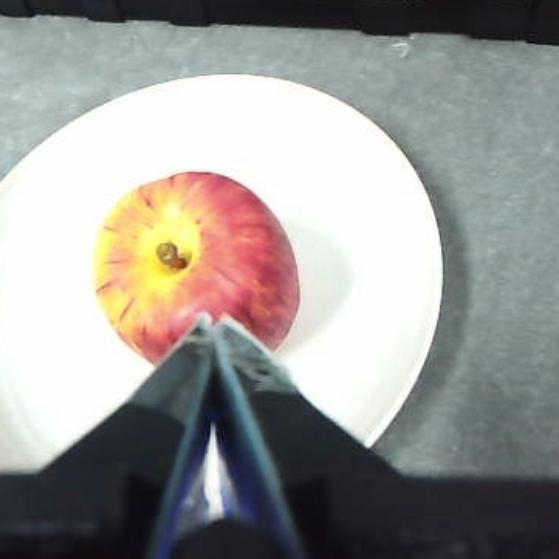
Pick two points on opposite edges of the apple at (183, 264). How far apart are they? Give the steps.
True size ≈ 6.6 cm
Endpoints: (94, 275), (293, 252)
Size in the image = √((293 − 94)² + (275 − 252)²) = 200 px
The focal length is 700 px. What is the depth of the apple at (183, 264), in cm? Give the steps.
Distance = focal length × true size ÷ size in the image = 700 × 6.6 ÷ 200 = 23.1 cm
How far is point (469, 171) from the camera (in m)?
0.294
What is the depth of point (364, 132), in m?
0.288
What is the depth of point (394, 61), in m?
0.340
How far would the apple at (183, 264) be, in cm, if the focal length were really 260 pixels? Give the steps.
Distance = focal length × true size ÷ size in the image = 260 × 6.6 ÷ 200 = 8.6 cm
